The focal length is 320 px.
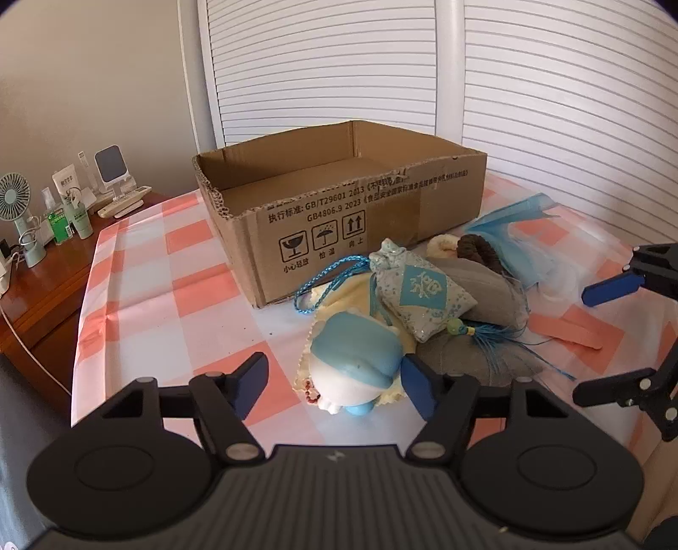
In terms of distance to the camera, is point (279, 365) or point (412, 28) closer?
point (279, 365)

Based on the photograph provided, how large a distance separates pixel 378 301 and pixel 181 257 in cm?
21.5

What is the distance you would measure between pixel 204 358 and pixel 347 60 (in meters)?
0.633

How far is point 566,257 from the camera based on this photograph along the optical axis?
250mm

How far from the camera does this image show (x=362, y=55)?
0.521 metres

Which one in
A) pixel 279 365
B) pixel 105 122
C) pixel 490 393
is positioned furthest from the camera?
pixel 105 122

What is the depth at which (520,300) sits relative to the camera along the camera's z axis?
18.9 centimetres

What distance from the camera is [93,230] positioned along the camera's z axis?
1.679 ft

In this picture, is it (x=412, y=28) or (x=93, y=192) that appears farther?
(x=93, y=192)

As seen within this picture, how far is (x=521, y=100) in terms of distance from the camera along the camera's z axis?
15.00 inches

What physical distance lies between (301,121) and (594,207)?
668 millimetres

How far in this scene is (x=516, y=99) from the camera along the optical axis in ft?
1.261

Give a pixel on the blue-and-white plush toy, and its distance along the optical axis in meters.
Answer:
[354,360], 0.132 meters

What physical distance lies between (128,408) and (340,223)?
0.179 meters

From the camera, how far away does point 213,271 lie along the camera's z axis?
10.63 inches

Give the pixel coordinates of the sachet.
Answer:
(418,296)

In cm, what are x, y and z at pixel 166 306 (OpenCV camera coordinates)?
(-14.0, 2.0, 23.4)

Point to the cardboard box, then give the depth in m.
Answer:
(373, 220), 0.235 m

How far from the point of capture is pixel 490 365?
0.508 ft

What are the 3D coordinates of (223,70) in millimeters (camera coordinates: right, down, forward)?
(-330, -625, 735)
